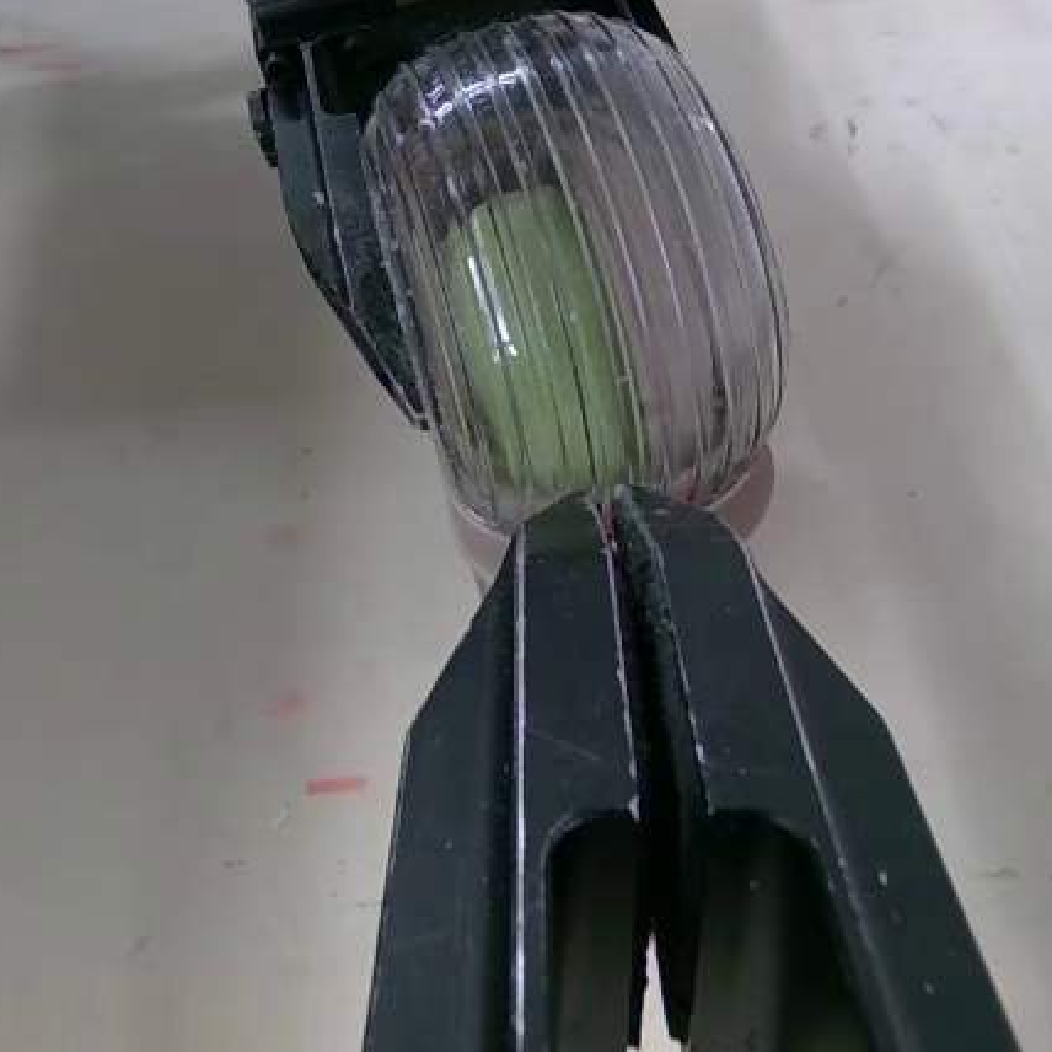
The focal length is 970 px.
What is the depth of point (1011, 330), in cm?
21.5
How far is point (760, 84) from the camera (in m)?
0.254
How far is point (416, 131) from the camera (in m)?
0.127
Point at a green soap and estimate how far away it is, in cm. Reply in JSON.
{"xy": [527, 315], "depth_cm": 11.9}
